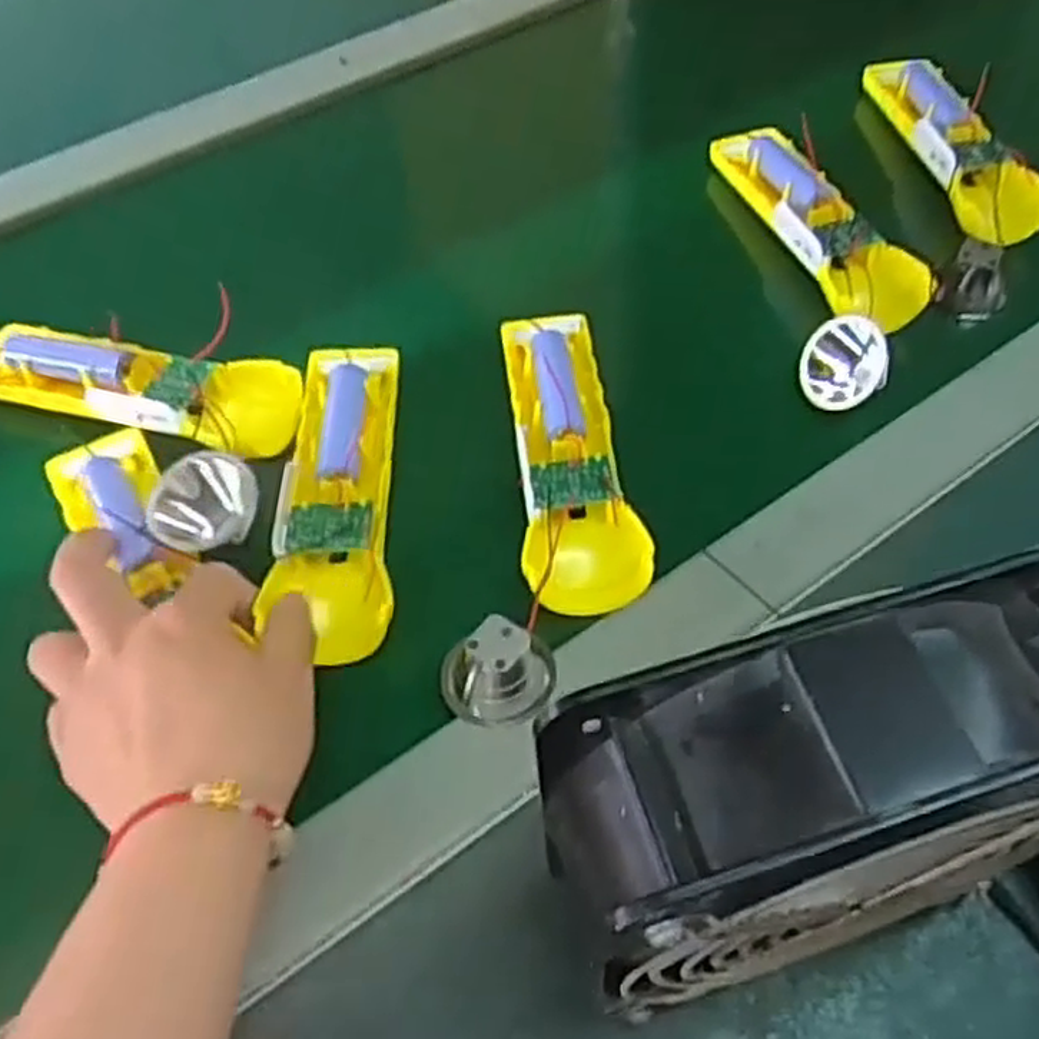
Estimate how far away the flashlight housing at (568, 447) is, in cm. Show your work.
Endpoints: (566, 314), (593, 617)
Actual span: about 13.7 cm
Span in the image = sqrt((593 - 566)^2 + (617 - 314)^2) = 304 px
Focal length: about 980 px
Distance = focal length * actual span / span in the image = 980 * 13.7 / 304 = 44.2 cm
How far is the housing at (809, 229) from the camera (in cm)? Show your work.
Endpoints: (717, 138), (913, 319)
Actual span: about 13.9 cm
Span in the image = sqrt((913 - 717)^2 + (319 - 138)^2) = 267 px
Distance = focal length * actual span / span in the image = 980 * 13.9 / 267 = 51.0 cm
